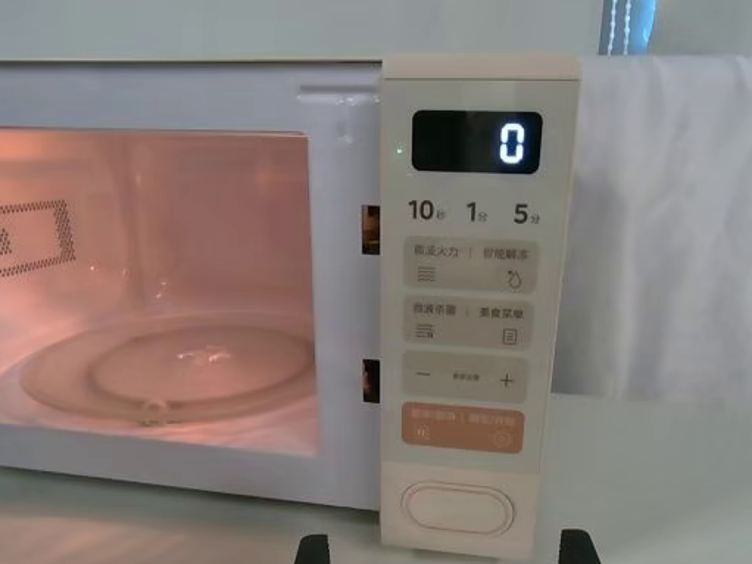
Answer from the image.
**Question:** Can you estimate how long the button at column 433, row 504 is in mm? Leave out the unit.
**Answer:** 57

**Question:** Would you mind estimating how wide the display at column 452, row 140 is in mm? Leave out the unit.
**Answer:** 23

**Question:** Let me know the length of the display at column 452, row 140. Use mm. Leave out the unit.
**Answer:** 51

